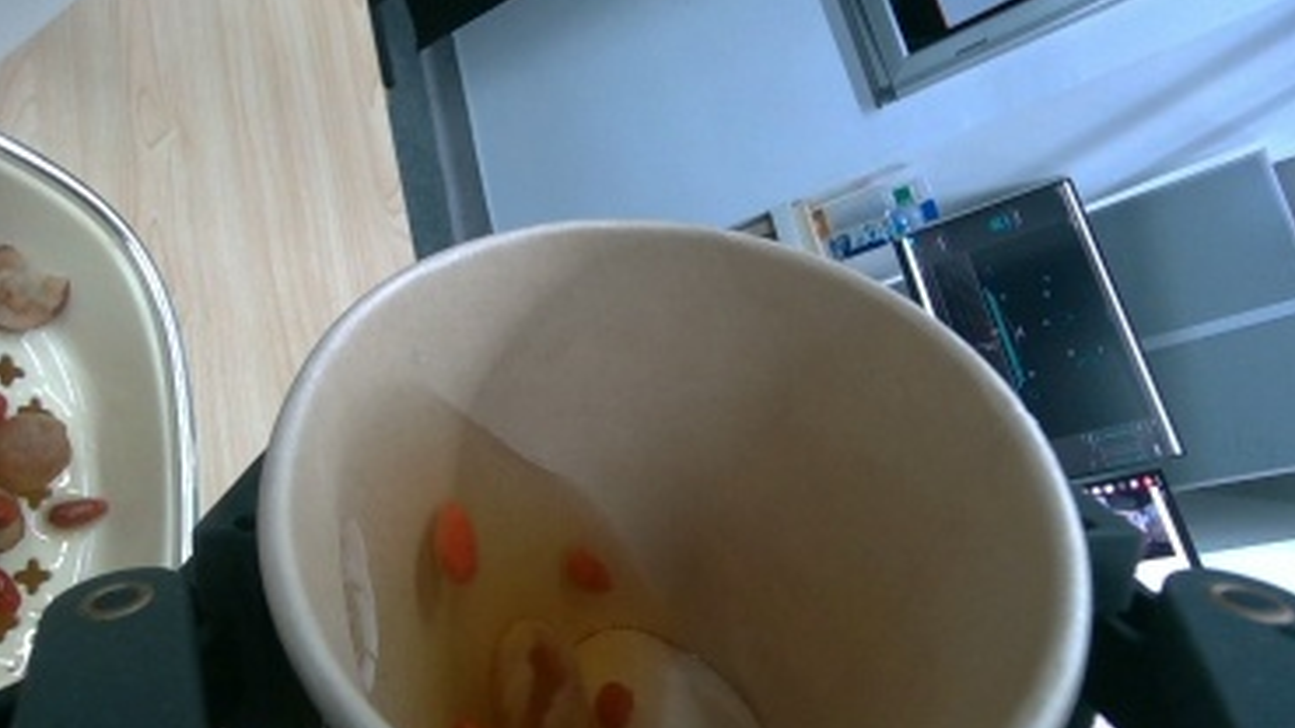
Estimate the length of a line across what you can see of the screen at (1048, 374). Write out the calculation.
Physical size ≈ 58.9 cm
Endpoints: (980, 207), (1088, 473)
Apparent size = sqrt((1088 - 980)^2 + (473 - 207)^2) = 287 px
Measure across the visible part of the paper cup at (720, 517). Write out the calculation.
Physical size ≈ 7.4 cm
Endpoints: (260, 517), (1076, 517)
Apparent size = 1076 - 260 = 816 px
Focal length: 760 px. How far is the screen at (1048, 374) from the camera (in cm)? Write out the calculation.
Depth = focal length * physical size / apparent size = 760 * 58.9 / 287 = 156.0 cm
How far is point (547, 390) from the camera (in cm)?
10.9
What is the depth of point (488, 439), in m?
0.11
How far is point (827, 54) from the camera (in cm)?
139.3
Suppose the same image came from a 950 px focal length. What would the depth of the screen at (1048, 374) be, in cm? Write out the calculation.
Depth = focal length * physical size / apparent size = 950 * 58.9 / 287 = 195.0 cm
